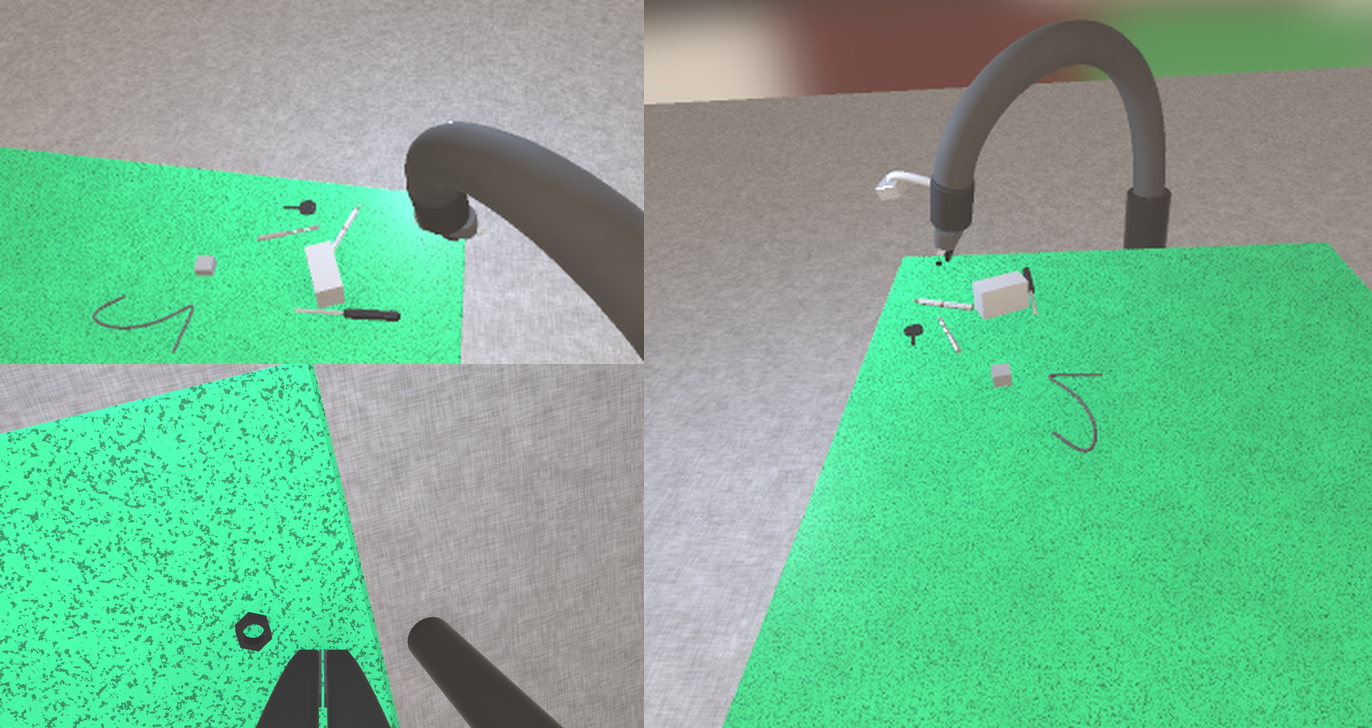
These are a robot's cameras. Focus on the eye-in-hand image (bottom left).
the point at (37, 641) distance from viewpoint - 12.4 cm.
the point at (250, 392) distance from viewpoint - 11.8 cm.
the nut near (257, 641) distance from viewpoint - 13.3 cm.
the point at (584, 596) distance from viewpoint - 89.5 cm.
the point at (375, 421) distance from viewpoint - 73.5 cm.
